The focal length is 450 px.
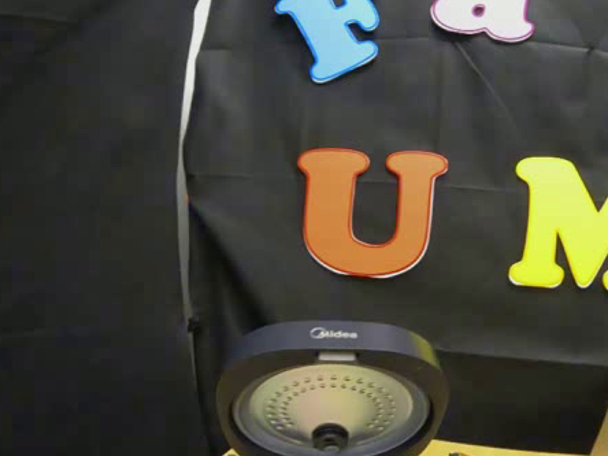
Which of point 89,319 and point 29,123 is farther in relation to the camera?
point 89,319

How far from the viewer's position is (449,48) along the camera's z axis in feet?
2.80

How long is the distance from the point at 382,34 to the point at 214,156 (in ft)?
1.66

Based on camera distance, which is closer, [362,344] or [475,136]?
[362,344]

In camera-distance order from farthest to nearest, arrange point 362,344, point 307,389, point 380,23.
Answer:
point 380,23 > point 307,389 > point 362,344

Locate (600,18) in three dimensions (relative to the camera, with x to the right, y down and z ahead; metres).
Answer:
(0.627, -0.565, 0.704)

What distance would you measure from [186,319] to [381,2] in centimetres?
99.8

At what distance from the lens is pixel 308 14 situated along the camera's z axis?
3.116ft

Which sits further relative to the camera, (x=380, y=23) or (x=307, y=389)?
(x=380, y=23)

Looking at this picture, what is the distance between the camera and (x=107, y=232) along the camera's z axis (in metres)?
0.87

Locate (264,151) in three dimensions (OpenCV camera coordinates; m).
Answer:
(-0.092, -0.201, 0.993)

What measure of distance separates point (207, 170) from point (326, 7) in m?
0.53

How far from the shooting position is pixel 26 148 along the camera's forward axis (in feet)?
2.34

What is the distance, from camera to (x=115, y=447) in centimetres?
84.3

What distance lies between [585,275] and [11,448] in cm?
123.6

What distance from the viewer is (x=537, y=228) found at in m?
0.77

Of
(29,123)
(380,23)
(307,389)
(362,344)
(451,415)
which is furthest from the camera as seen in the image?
(380,23)

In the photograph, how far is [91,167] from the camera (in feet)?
2.73

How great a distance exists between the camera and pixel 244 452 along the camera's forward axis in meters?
0.41

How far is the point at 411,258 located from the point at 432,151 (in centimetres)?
25.7

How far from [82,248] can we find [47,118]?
31.1 cm

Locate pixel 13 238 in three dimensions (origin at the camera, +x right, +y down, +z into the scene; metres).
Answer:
(-0.558, 0.004, 0.701)

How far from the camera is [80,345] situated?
31.90 inches
